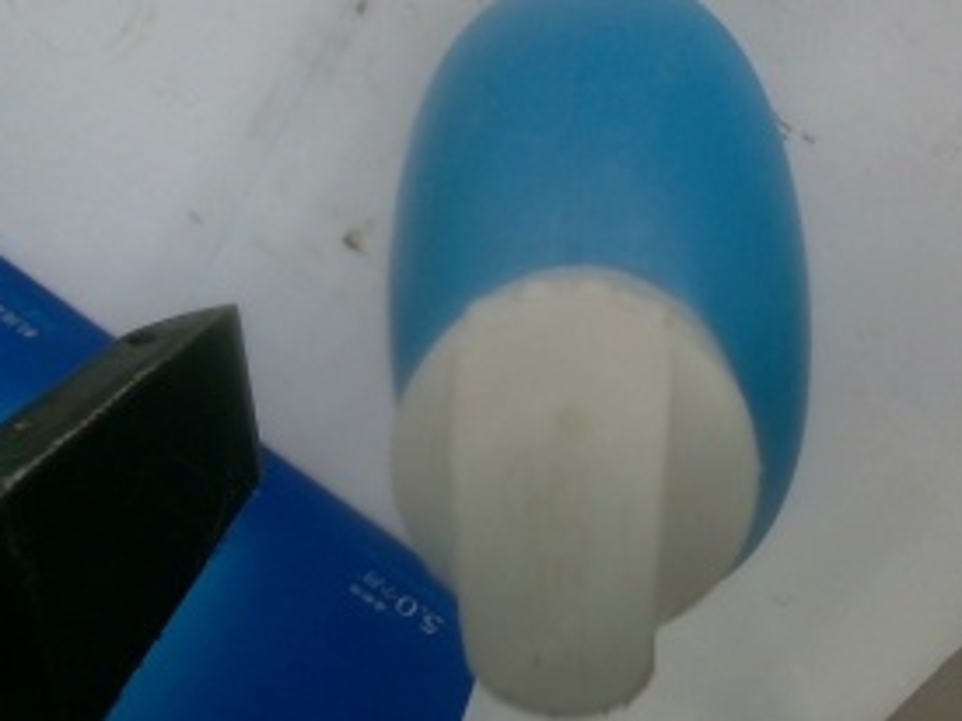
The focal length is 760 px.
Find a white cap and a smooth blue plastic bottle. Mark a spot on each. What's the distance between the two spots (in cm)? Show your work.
White cap: at (578, 460), depth: about 5.9 cm
Smooth blue plastic bottle: at (596, 162), depth: about 7.6 cm
Gap across the image: about 2.6 cm
Depth gap = 7.6 - 5.9 = 1.7 cm
Straight-line distance = sqrt(gap across the image^2 + depth gap^2) = sqrt(2.6^2 + 1.7^2) = 3.1 cm
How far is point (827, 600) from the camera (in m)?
0.270
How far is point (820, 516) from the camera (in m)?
0.263
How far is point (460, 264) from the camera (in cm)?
7.5
